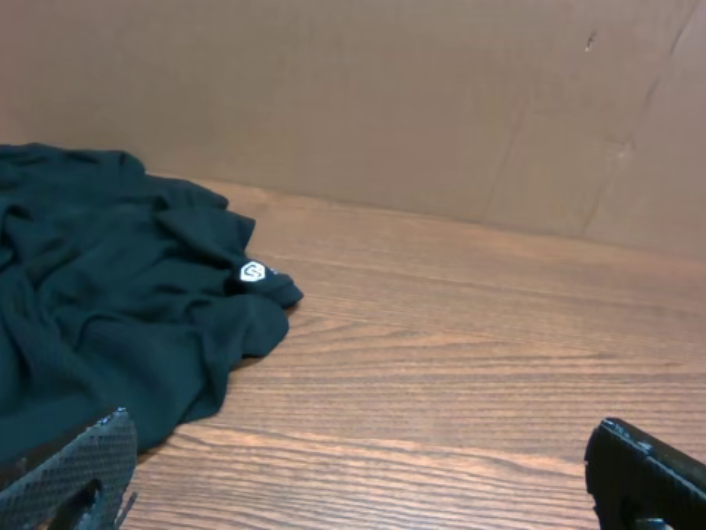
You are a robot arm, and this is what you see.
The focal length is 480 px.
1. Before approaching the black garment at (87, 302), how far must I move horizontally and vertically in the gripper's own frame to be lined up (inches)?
left by 7.3 inches, down by 3.5 inches
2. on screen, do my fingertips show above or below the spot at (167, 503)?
above
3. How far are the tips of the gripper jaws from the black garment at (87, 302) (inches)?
11.4 inches
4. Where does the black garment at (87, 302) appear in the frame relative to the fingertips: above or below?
above
